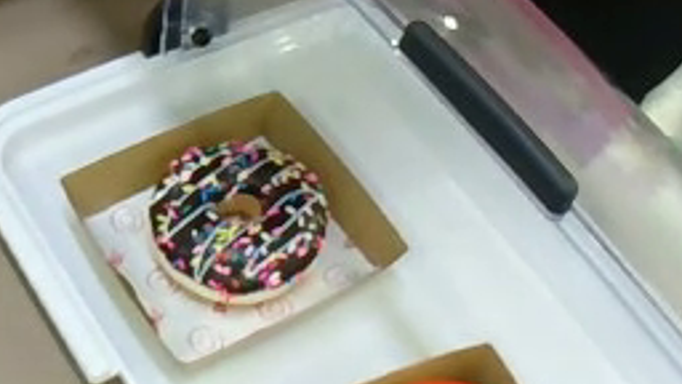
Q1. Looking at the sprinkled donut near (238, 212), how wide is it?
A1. Approximately 9 cm

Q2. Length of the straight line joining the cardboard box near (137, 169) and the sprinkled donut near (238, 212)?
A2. Approximately 7 cm

